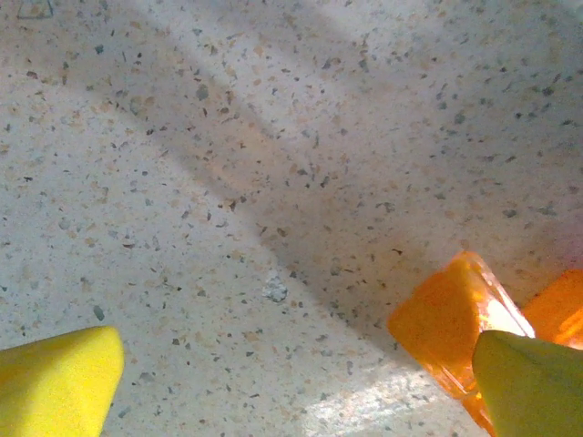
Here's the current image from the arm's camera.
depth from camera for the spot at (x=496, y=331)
9cm
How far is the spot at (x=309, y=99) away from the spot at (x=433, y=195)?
5cm
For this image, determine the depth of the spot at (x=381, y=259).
12cm
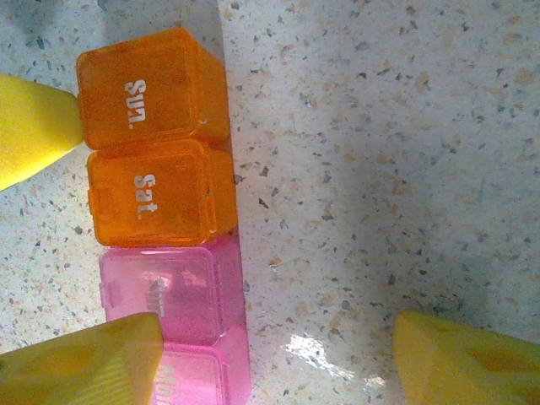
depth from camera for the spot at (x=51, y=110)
10cm
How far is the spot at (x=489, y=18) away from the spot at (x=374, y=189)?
5cm
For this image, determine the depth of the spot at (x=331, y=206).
10cm
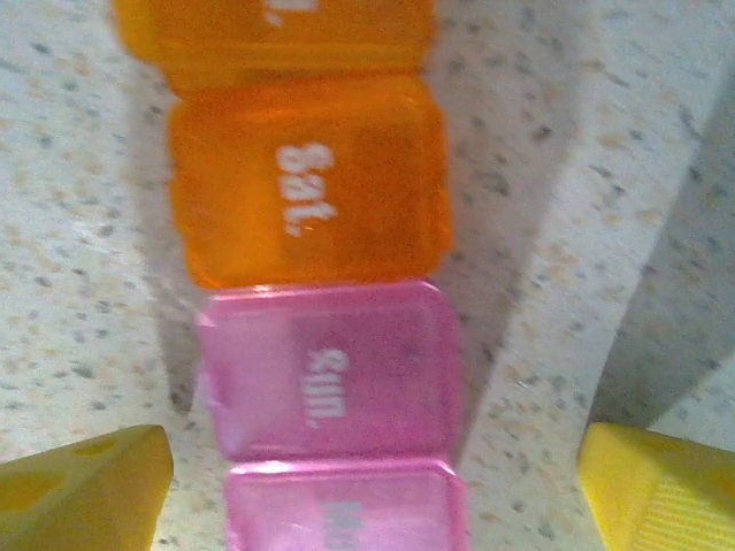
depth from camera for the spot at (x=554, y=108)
8cm
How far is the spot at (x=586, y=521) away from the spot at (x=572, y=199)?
7cm
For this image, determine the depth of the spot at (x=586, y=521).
9cm
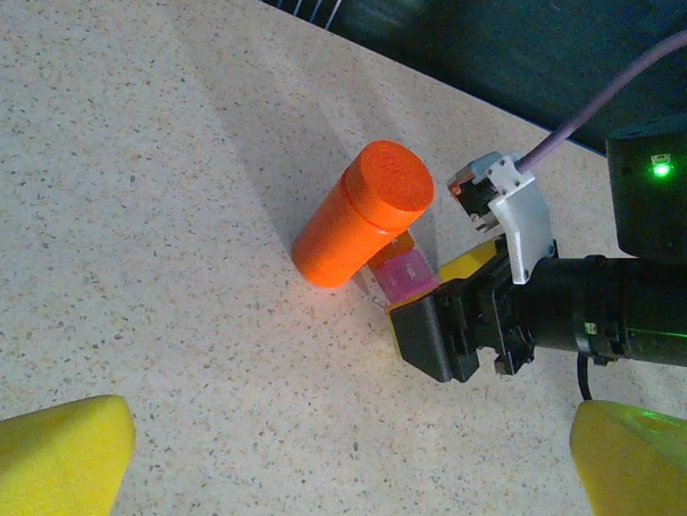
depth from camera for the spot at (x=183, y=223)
30cm
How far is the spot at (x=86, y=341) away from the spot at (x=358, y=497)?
19cm
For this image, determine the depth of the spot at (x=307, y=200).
36cm
